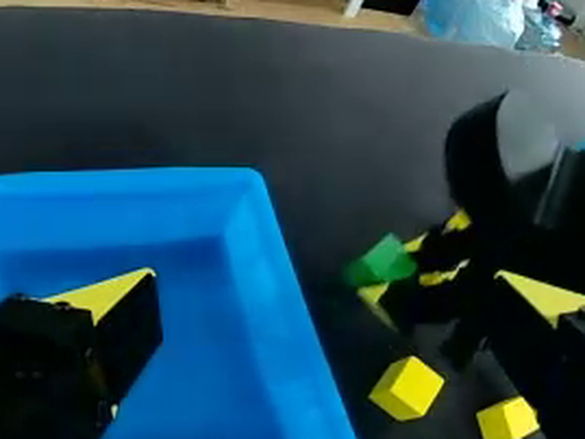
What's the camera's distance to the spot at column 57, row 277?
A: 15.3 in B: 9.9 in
B
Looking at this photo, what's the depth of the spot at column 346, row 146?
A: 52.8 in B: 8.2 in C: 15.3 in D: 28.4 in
C
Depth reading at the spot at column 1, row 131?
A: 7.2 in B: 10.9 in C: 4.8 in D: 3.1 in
B
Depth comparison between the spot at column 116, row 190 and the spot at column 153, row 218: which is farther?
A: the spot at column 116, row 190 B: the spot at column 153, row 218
B
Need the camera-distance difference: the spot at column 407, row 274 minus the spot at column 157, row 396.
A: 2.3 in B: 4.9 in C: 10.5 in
A
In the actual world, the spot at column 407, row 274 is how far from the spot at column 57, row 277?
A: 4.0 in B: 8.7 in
B
